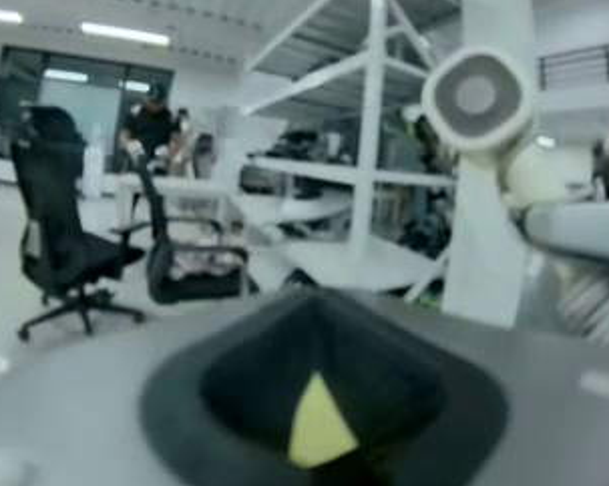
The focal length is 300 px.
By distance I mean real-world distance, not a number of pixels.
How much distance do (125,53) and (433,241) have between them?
17.500ft

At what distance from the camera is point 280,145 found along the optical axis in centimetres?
193.5

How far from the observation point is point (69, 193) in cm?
107.8

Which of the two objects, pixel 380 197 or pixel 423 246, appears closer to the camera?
pixel 423 246

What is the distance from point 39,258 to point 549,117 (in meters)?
7.311

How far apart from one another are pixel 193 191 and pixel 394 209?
305.8 cm

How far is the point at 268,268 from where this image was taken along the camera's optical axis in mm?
2434

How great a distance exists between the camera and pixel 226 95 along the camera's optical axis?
4840 mm

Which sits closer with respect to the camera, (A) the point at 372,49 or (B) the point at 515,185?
(B) the point at 515,185

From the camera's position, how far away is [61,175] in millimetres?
1027

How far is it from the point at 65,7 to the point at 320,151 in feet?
12.658

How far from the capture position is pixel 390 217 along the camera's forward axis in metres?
4.394

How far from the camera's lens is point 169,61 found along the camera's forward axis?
4226 millimetres

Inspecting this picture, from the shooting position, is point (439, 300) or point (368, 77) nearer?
point (368, 77)

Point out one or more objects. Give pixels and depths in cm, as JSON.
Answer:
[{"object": "dryer", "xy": [481, 101], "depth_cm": 15.4}]

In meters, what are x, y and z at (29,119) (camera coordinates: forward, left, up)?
(0.909, 1.134, 0.406)

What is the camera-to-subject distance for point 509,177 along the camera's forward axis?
17.7 cm

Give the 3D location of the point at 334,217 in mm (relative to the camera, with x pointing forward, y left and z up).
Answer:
(1610, -159, 129)
